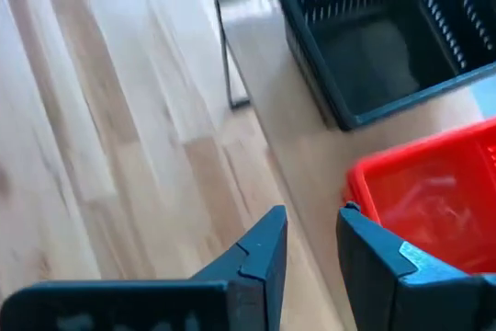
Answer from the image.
[request] the move, not forward, that aims the claw at the black basket @ [400, 55], in millimeters?
[reply] right 91 millimeters, up 55 millimeters
[request] Tell me the distance from the viewpoint to the black basket @ [400, 55]. (in millimeters)
[reply] 263 millimeters
[request] Is the red basket @ [472, 192] at a distance of less than 300 millimeters from the tips of the gripper fingers? (yes/no)
[reply] yes
